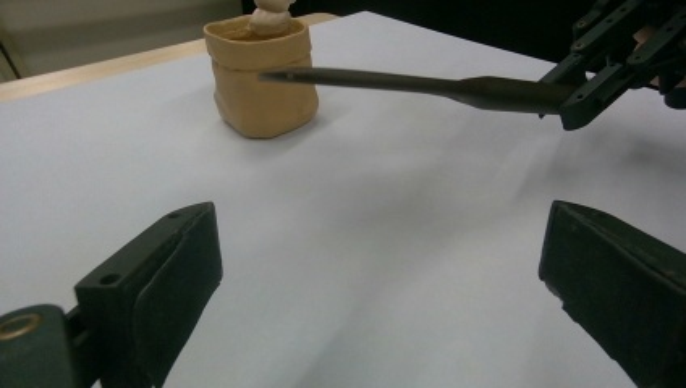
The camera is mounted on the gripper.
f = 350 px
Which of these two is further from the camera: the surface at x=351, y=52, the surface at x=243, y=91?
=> the surface at x=351, y=52
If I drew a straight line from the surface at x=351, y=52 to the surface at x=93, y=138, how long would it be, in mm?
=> 308mm
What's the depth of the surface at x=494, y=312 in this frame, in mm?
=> 182mm
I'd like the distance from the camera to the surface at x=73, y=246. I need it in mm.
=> 194mm
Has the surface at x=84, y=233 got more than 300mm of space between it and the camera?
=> no
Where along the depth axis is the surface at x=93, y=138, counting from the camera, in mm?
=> 271mm
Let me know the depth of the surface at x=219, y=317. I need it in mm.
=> 169mm
